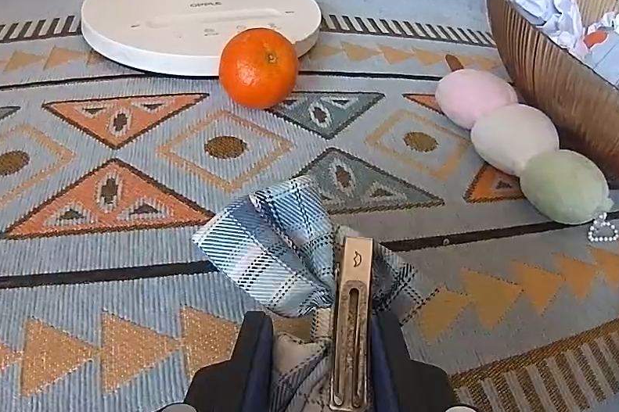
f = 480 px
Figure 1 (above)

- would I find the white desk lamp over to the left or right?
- Left
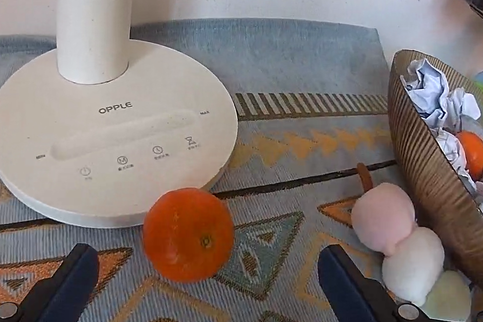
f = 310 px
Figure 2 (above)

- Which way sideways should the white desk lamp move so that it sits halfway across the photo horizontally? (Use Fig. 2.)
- Right
